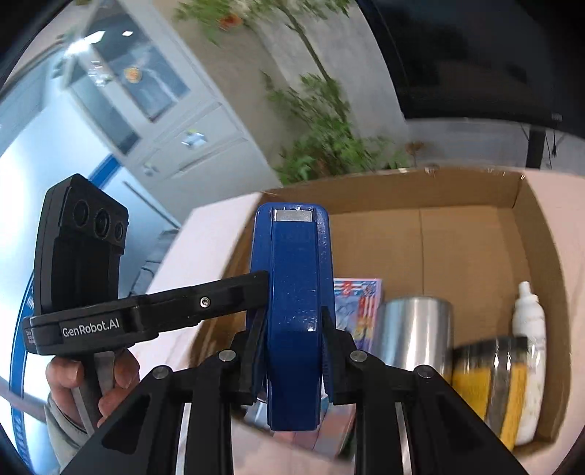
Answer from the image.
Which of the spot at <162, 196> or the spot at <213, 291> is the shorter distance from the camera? spot at <213, 291>
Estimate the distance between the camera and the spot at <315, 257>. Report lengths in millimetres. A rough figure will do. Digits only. 118
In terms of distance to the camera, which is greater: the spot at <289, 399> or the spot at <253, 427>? spot at <253, 427>
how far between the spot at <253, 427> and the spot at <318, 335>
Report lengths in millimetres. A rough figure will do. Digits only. 274
